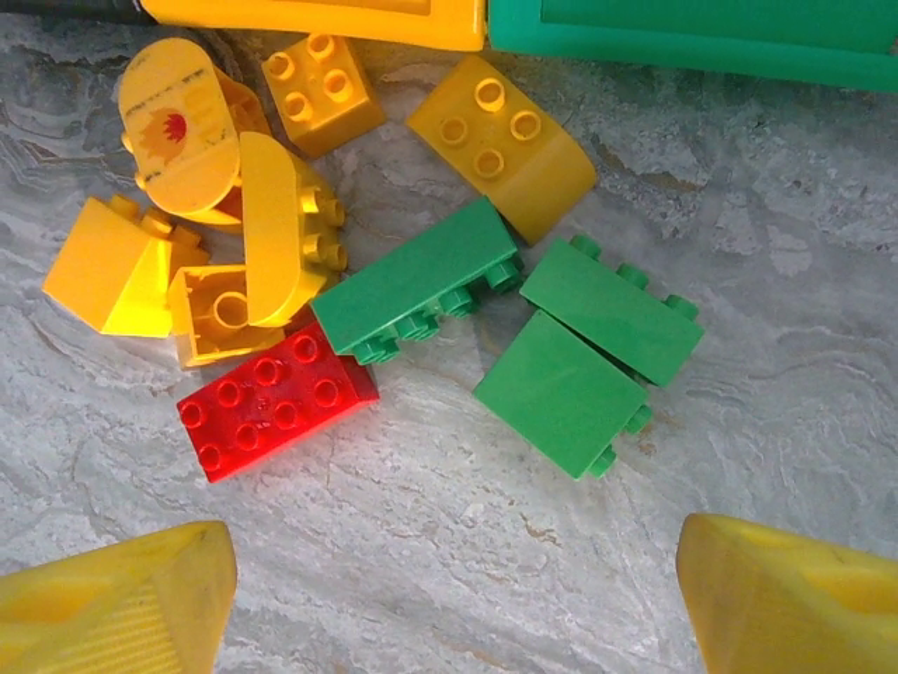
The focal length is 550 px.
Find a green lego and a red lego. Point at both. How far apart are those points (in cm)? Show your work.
Green lego: pixel (428, 280), depth ≈ 16.2 cm
Red lego: pixel (298, 386), depth ≈ 18.6 cm
Difference across the image ≈ 5.6 cm
Depth difference = 18.6 − 16.2 = 2.4 cm
Straight-line distance = √(difference across the image² + depth difference²) = √(5.6² + 2.4²) = 6.1 cm
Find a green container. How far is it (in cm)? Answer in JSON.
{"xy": [836, 42], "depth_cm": 13.7}
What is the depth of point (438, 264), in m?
0.162
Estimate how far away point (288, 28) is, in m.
0.179
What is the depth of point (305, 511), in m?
0.201
